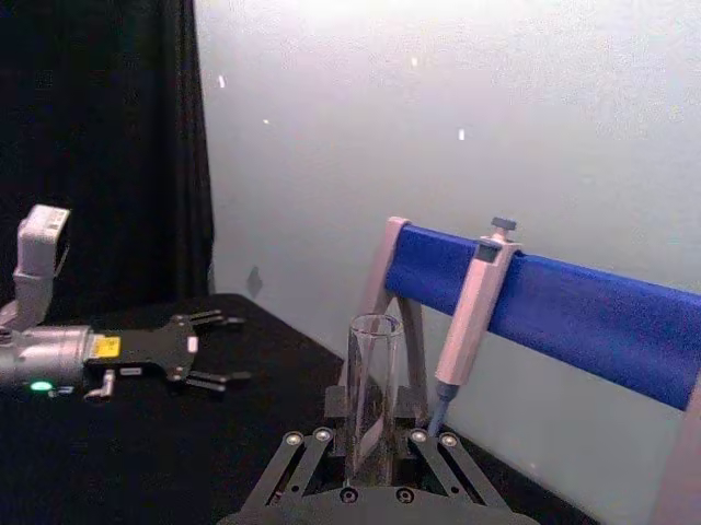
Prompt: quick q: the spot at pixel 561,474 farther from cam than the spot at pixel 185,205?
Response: no

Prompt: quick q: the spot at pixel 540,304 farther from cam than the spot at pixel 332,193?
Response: no

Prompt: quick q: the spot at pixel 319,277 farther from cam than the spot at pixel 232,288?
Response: no

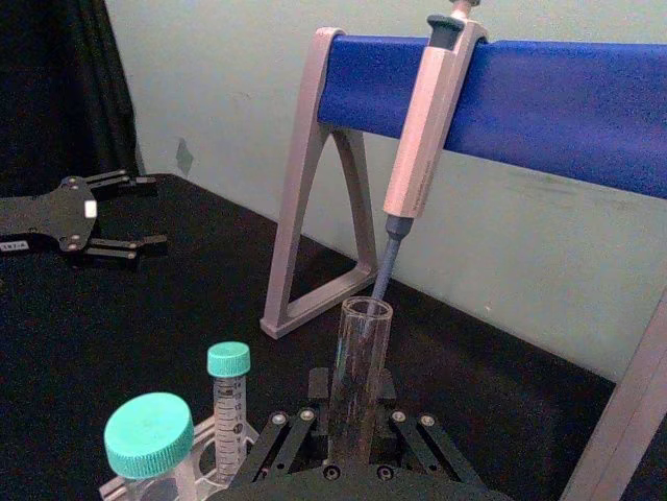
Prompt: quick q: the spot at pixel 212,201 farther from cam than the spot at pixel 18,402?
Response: yes

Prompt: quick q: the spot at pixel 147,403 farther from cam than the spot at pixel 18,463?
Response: no

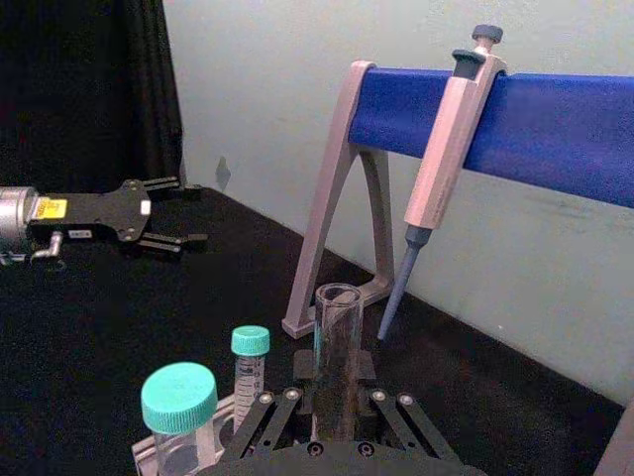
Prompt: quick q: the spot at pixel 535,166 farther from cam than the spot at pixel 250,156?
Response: no

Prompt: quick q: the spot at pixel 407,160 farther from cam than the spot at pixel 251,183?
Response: no

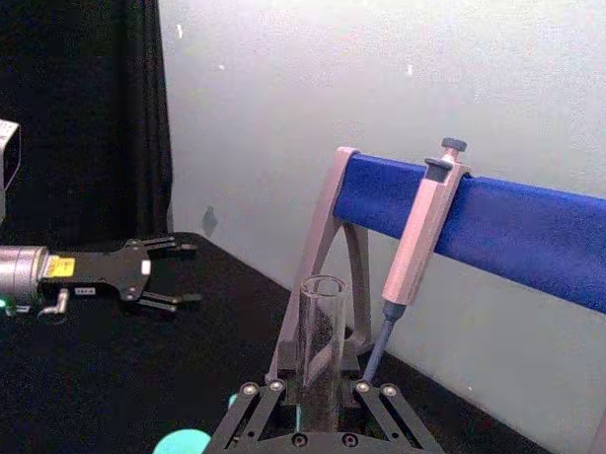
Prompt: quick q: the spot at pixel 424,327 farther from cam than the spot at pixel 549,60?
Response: yes

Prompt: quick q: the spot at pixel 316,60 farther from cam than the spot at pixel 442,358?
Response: yes

